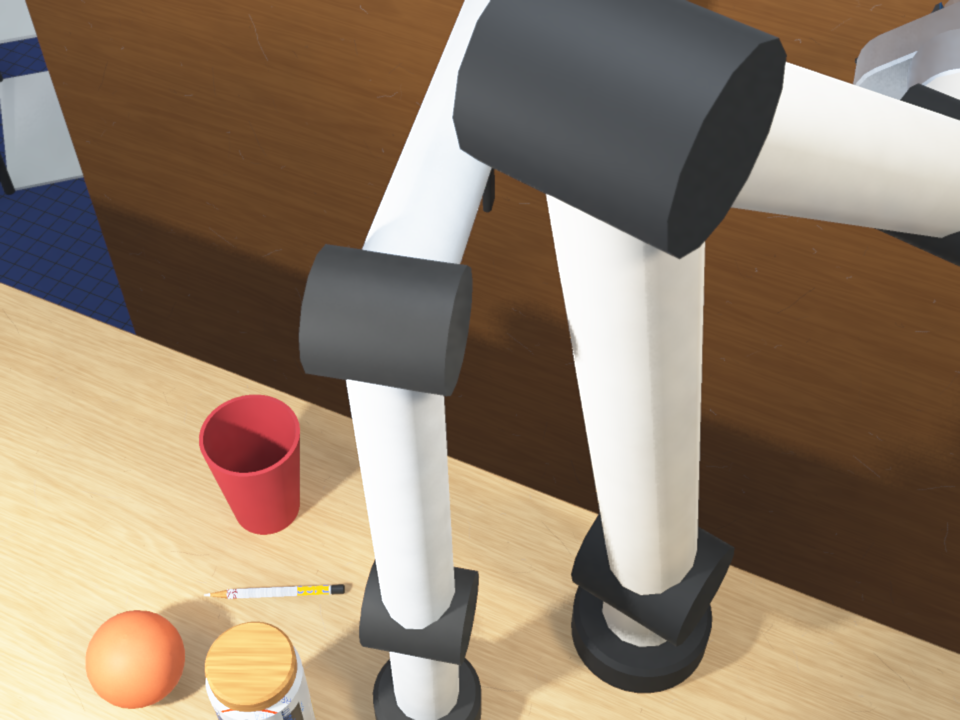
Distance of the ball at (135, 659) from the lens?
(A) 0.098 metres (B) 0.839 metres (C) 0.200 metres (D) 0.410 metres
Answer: B
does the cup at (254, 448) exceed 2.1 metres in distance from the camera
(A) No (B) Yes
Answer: A
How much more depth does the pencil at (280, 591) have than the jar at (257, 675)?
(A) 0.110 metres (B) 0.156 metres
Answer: B
